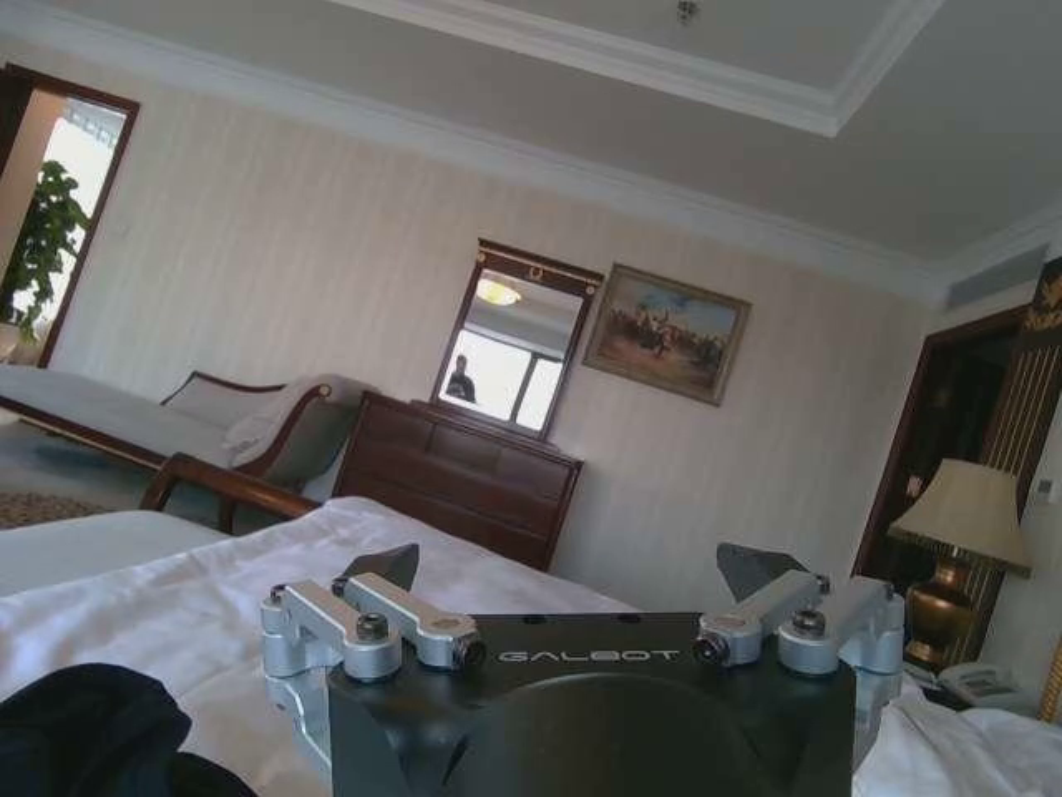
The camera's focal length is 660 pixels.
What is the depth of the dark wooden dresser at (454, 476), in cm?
326.8
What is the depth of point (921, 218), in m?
3.105
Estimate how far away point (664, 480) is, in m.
3.590
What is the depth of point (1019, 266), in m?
2.841
